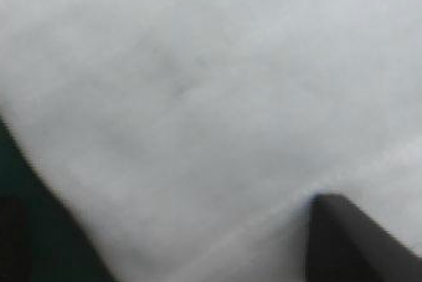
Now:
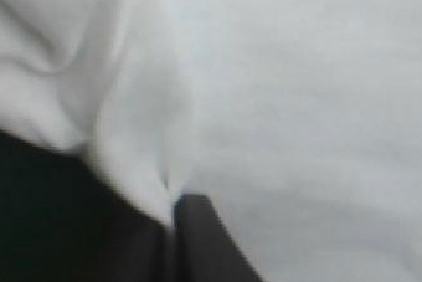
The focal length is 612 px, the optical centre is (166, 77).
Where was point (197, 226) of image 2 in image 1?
on the gripper
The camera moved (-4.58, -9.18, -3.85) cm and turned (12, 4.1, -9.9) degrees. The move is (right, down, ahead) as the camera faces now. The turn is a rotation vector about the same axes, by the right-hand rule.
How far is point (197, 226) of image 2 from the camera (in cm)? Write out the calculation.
Match in image 1: it moves with the camera, so can't triangulate
Depth by eye ≈ 10.1 cm
